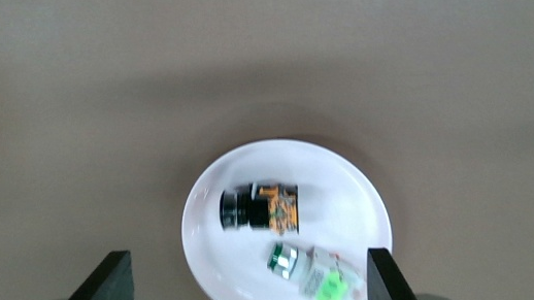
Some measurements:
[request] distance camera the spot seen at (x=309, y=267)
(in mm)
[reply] Approximately 349 millimeters.
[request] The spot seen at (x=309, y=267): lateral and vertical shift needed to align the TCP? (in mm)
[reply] Right: 43 millimeters, down: 99 millimeters.
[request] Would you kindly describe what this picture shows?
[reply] A white dish holds a dark item with an orange pattern and a pale, partly clear item with green parts, with two dark gripper fingers at the lower edge of the view.
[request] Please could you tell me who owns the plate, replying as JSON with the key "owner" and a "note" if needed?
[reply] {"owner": null, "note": "The photo can't show who owns the plate."}
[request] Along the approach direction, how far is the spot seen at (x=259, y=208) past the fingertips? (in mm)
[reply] Approximately 166 millimeters.
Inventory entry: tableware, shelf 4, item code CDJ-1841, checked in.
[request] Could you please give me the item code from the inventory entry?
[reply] It is CDJ-1841.
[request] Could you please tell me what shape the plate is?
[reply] The plate is round.
